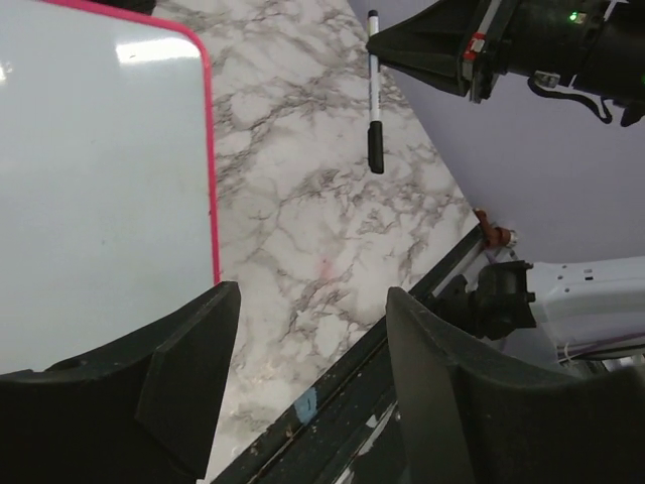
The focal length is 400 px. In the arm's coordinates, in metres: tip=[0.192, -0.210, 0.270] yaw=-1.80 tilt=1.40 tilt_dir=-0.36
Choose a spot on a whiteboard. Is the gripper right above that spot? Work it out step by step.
Whiteboard: at (108, 246)
Where the gripper would land: (138, 382)
Offset right in the image ~ -0.057 m
Offset up in the image ~ 0.072 m
Image right, in the arm's axes = (cos(yaw), sin(yaw)) = (cos(-1.80), sin(-1.80)) = (-0.227, -0.974)
Image up, in the arm's axes = (-sin(yaw), cos(yaw)) = (0.974, -0.227)
Move = offset right * image right + offset up * image up = -0.057 * (-0.227, -0.974) + 0.072 * (0.974, -0.227) = (0.083, 0.039) m
Goal = tip + move = (0.192, -0.210) + (0.083, 0.039) = (0.275, -0.171) m
Length of the move = sqrt(0.083**2 + 0.039**2) = 0.092 m
Lined up (within 0.02 m)? 0.092 >= 0.02, so no
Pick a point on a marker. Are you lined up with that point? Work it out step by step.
Marker: at (375, 133)
Where the gripper would land: (138, 382)
Offset right in the image ~ 0.096 m
Offset up in the image ~ 0.173 m
Image right, in the arm's axes = (cos(yaw), sin(yaw)) = (cos(-1.80), sin(-1.80)) = (-0.227, -0.974)
Image up, in the arm's axes = (-sin(yaw), cos(yaw)) = (0.974, -0.227)
Move = offset right * image right + offset up * image up = 0.096 * (-0.227, -0.974) + 0.173 * (0.974, -0.227) = (0.147, -0.133) m
Goal = tip + move = (0.192, -0.210) + (0.147, -0.133) = (0.339, -0.343) m
Length of the move = sqrt(0.147**2 + (-0.133)**2) = 0.198 m
Lined up (within 0.02 m)? 0.198 >= 0.02, so no
